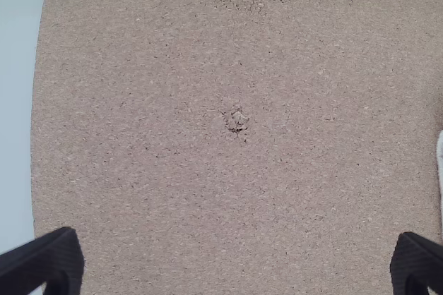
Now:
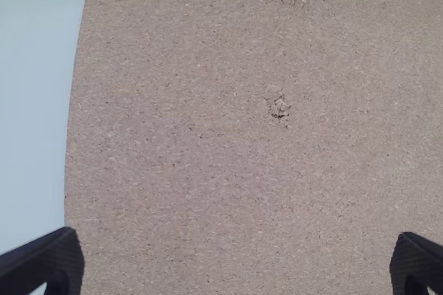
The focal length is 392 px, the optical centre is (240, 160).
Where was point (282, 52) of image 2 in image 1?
[239, 62]
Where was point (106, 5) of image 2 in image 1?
[60, 25]
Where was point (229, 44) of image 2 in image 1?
[183, 58]
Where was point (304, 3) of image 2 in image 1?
[261, 7]
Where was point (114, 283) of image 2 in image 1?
out of view
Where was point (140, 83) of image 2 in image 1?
[95, 104]
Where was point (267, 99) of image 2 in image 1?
[223, 113]
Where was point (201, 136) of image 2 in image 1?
[157, 156]
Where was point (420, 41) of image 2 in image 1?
[392, 37]
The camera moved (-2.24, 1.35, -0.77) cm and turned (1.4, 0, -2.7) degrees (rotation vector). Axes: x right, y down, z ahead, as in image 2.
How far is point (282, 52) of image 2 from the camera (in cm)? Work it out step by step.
In image 1: (239, 62)
Lens distortion: too large to triangulate
Depth by eye: about 21.5 cm
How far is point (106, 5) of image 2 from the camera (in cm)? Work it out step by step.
In image 1: (60, 25)
Lens distortion: too large to triangulate
Depth by eye: about 20.7 cm
